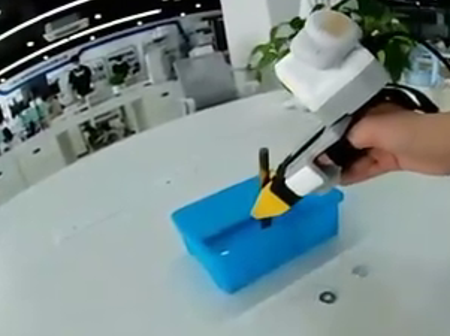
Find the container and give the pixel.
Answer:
(240, 239)

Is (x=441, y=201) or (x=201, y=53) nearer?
(x=441, y=201)

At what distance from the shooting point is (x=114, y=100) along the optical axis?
2.639 metres

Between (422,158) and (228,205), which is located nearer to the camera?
(422,158)

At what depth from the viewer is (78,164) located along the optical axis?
0.959 m

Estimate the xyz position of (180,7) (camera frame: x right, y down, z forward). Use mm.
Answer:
(-861, -2905, 5053)

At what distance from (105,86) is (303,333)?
4.953 m

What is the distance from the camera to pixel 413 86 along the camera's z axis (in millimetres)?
675

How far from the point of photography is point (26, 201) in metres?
0.824

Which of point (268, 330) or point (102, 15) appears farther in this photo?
point (102, 15)

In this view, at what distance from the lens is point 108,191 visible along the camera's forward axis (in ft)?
2.148

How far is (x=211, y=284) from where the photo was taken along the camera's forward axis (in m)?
0.321

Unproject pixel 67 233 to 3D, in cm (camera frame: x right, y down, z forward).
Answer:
(-29.5, 10.2, 53.0)

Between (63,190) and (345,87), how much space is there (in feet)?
2.525

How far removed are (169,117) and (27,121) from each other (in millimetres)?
3186

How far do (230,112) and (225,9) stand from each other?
8.725ft

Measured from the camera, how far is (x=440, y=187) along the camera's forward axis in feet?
1.317

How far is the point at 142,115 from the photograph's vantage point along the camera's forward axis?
8.725ft
